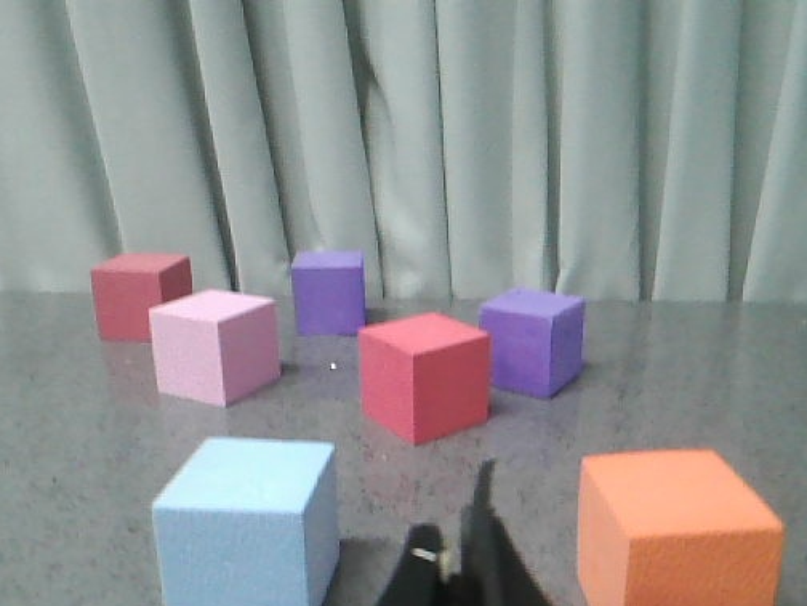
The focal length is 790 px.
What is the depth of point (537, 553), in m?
0.377
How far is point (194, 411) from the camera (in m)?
0.531
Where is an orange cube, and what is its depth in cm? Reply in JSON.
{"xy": [681, 544], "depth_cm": 28.5}
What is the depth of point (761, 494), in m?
0.429
